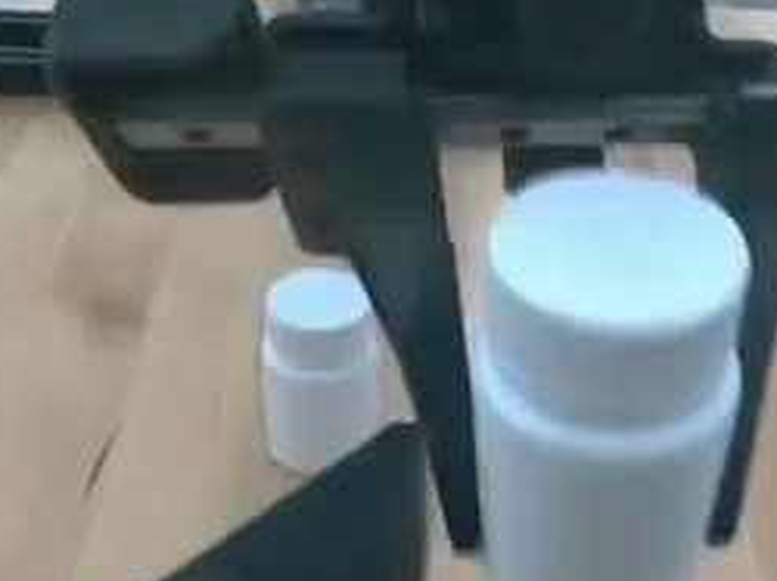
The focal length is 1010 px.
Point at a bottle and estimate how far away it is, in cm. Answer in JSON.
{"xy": [604, 349], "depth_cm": 12.8}
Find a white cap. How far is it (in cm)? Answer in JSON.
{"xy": [620, 250], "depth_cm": 13.6}
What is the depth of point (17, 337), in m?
0.417
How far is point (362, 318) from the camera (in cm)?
34.0
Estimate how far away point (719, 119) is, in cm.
18.7
